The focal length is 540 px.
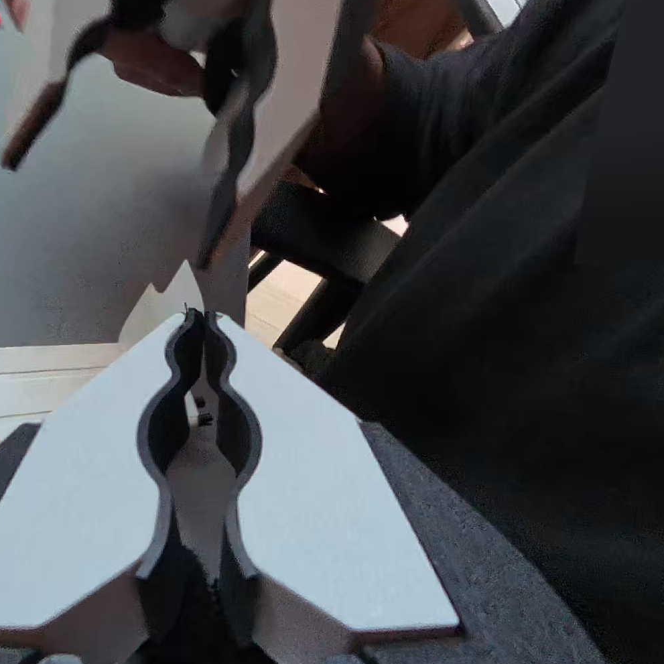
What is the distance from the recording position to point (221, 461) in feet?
0.705

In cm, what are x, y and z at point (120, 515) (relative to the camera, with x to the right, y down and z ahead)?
(-3.1, 2.7, 7.1)

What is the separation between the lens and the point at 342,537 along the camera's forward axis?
0.076 metres

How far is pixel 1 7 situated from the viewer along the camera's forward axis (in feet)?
0.903

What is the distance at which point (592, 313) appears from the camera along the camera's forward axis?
263mm

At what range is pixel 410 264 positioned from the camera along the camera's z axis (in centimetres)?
35.1

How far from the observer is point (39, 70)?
13.6 cm

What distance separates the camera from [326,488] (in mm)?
84

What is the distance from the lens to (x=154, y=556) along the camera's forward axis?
6.6cm

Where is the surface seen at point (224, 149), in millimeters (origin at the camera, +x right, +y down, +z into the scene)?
(-43, -69, 208)

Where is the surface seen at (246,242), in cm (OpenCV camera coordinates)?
(-5.3, -5.0, 31.2)

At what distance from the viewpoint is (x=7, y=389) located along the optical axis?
158mm
